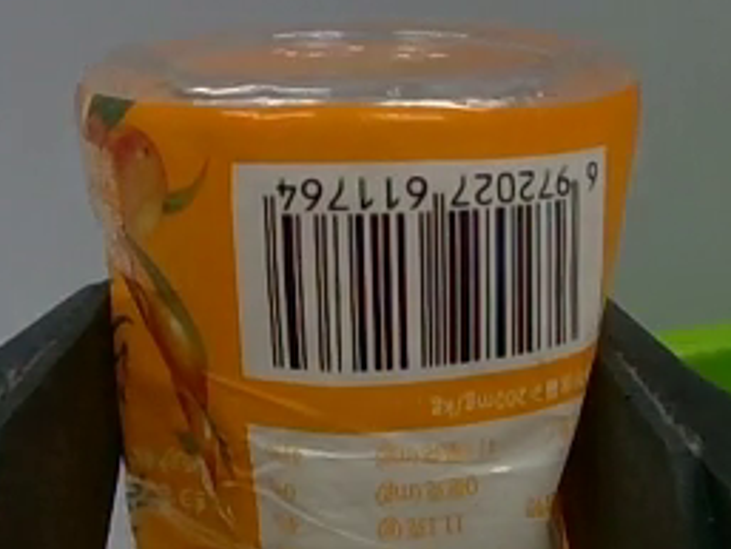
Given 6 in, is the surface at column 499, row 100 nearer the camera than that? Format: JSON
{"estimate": true}
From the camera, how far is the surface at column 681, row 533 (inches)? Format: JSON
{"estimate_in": 3.4}
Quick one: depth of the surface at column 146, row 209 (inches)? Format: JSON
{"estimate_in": 4.1}
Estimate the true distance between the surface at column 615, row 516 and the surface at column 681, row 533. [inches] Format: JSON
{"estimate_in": 0.9}
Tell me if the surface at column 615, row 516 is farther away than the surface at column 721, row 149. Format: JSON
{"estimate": false}
